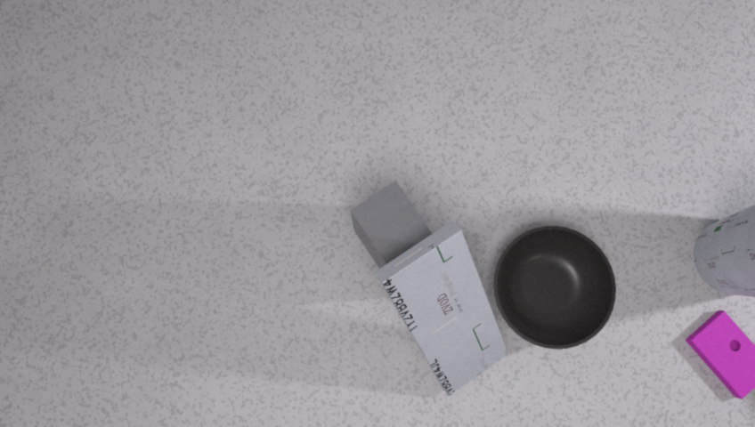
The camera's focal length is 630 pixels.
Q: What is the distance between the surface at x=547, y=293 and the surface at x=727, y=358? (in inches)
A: 6.4 inches
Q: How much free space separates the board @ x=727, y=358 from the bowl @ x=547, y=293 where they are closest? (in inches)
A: 3.2 inches
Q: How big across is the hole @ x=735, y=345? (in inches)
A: 0.4 inches
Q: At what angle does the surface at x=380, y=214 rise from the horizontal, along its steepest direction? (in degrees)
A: 0 degrees
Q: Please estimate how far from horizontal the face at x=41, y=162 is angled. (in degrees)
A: 0 degrees
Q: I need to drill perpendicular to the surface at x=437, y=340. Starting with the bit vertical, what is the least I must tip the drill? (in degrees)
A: 53 degrees
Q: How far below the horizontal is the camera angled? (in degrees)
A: 81 degrees
